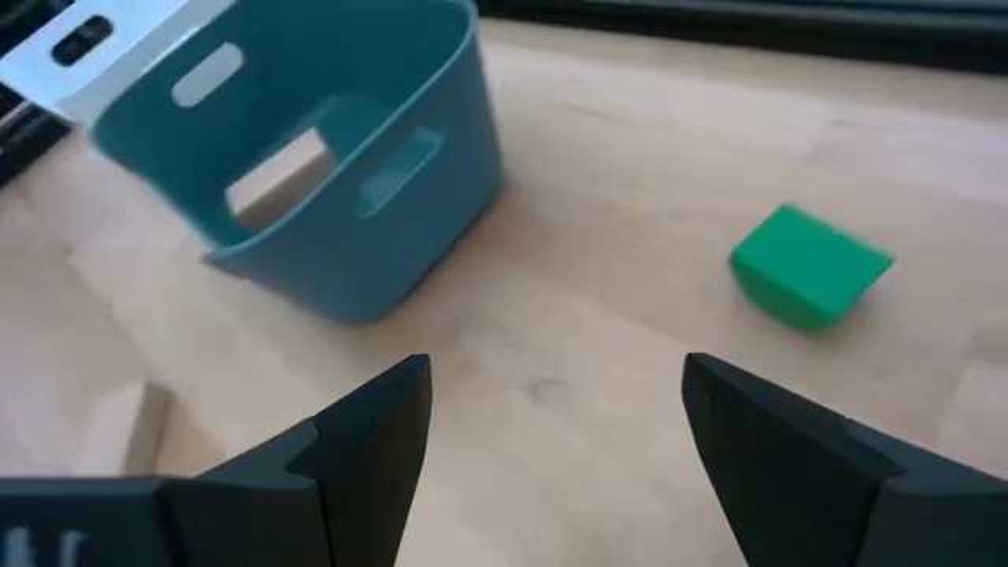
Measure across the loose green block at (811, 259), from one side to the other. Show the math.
Real span ≈ 3.5 cm
Opposite edges: (780, 321), (829, 224)
Span in pixels = √((829 - 780)² + (321 - 224)²) = 109 px
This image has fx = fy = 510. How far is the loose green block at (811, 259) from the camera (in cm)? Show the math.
Distance from the camera = focal length · real span / span in pixels = 510 · 3.5 / 109 = 16.4 cm
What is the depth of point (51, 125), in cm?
47.3
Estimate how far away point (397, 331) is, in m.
0.226
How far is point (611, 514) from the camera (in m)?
0.159
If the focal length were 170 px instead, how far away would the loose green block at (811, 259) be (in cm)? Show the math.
Distance from the camera = focal length · real span / span in pixels = 170 · 3.5 / 109 = 5.5 cm
